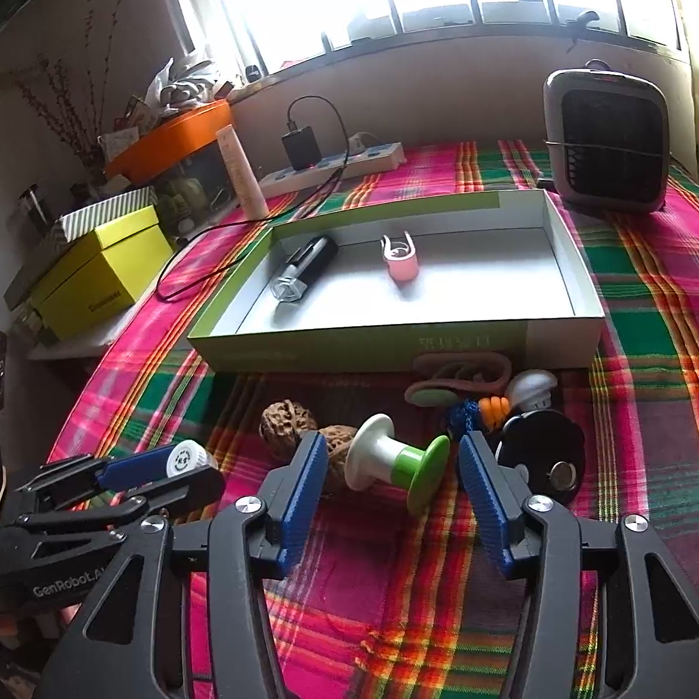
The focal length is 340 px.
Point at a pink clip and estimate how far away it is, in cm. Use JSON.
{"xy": [401, 258], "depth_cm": 22.1}
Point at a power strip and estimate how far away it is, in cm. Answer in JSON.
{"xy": [333, 165], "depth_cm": 43.9}
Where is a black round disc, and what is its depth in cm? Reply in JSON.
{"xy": [544, 453], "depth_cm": 11.3}
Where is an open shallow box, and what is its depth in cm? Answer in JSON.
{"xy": [393, 351], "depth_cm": 16.5}
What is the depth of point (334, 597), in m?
0.110
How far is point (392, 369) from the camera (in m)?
0.177
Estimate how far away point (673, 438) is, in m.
0.112
